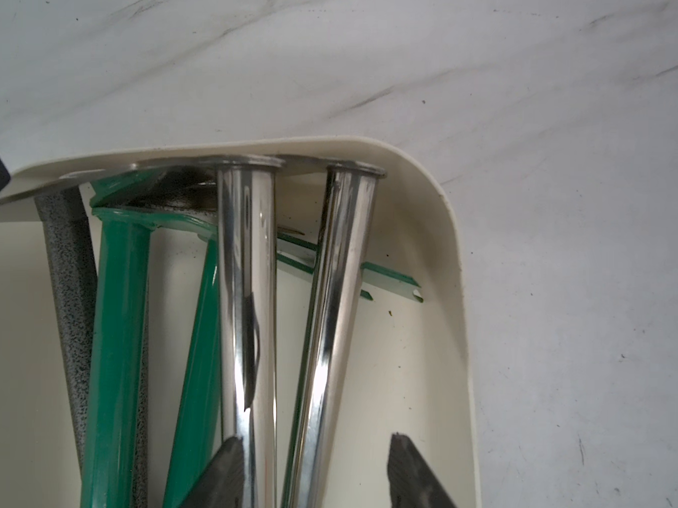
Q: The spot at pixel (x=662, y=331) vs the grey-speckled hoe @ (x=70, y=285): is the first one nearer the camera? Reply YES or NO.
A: NO
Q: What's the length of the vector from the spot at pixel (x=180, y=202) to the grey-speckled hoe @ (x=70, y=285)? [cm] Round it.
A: 8 cm
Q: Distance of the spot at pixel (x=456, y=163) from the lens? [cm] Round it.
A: 24 cm
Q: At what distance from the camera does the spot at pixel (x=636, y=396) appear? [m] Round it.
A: 0.21 m
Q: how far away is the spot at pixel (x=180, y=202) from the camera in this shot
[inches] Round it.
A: 7 in
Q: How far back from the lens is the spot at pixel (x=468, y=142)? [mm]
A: 239 mm
